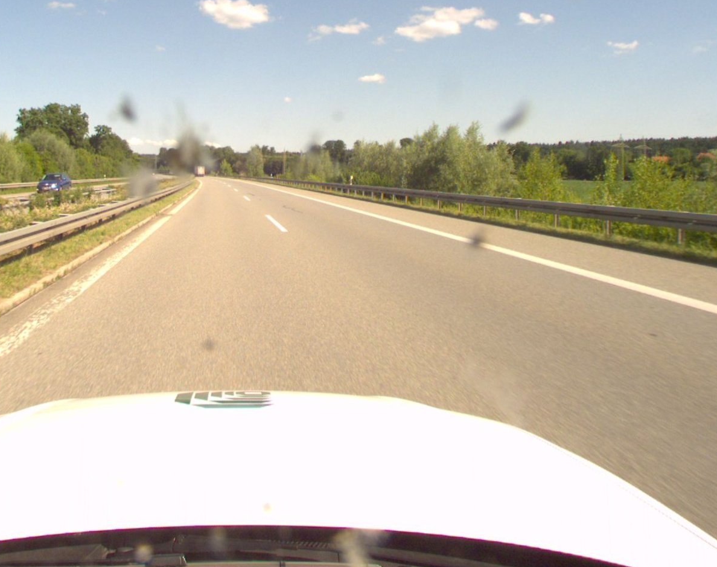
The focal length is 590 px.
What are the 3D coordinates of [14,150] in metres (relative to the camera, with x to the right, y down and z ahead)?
(-29.25, -10.63, 44.04)

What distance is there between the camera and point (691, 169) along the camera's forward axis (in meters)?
23.7

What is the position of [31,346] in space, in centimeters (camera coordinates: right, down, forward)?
(-290, 61, 488)

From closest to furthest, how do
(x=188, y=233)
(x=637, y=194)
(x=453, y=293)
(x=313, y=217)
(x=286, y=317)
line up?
(x=286, y=317), (x=453, y=293), (x=188, y=233), (x=313, y=217), (x=637, y=194)

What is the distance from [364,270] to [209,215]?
41.1 ft

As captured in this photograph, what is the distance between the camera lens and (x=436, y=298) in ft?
24.6

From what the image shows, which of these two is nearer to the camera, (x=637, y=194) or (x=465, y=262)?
(x=465, y=262)

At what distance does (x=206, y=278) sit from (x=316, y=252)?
342 cm

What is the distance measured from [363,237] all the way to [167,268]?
572 cm

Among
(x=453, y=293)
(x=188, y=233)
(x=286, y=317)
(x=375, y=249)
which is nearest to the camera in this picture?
(x=286, y=317)

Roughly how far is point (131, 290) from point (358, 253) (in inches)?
192

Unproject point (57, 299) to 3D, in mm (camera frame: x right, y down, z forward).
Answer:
(-3655, 266, 6697)

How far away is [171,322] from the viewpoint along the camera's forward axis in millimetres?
5891

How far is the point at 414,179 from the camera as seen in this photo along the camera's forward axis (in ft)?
134

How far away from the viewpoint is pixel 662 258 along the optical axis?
11.2 metres

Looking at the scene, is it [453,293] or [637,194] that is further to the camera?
[637,194]

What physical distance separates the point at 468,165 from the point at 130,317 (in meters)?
32.1

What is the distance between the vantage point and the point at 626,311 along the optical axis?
7175mm

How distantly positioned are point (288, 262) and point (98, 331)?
4.86 m

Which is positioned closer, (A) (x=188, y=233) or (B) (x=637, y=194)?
(A) (x=188, y=233)

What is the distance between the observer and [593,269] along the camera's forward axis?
10.00 meters

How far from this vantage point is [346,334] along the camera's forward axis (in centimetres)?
583

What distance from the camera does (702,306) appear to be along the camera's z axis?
785 centimetres
